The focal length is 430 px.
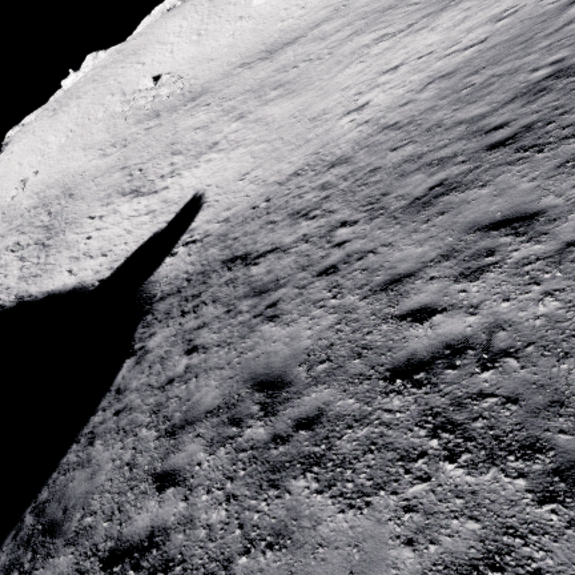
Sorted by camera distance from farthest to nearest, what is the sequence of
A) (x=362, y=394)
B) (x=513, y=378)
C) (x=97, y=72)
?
(x=97, y=72)
(x=362, y=394)
(x=513, y=378)

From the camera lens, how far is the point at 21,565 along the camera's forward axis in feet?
20.8

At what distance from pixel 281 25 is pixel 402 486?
5860cm

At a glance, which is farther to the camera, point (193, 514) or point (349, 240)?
point (349, 240)

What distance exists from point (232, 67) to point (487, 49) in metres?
42.5

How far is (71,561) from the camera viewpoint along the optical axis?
5.67 meters

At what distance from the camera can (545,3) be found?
46.6 feet

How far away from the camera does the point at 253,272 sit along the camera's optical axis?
12061mm

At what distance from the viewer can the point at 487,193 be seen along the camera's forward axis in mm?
6983

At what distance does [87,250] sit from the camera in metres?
30.7

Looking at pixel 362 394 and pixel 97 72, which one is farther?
pixel 97 72

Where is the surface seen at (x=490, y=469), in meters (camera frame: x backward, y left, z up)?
(-3.25, -1.58, -1.42)

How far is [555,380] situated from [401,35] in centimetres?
2674

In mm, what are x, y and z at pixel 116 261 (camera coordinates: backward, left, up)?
(-26362, 10413, 1566)

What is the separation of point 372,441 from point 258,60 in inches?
1949

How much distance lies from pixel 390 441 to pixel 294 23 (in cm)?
5628

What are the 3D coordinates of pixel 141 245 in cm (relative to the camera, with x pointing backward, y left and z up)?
(-2629, 885, 254)

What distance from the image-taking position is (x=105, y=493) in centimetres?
669

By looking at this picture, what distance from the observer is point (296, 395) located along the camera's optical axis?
5.73 metres

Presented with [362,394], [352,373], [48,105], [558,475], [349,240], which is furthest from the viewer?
[48,105]

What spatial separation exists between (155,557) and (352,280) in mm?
4972

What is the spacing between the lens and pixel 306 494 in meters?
4.15
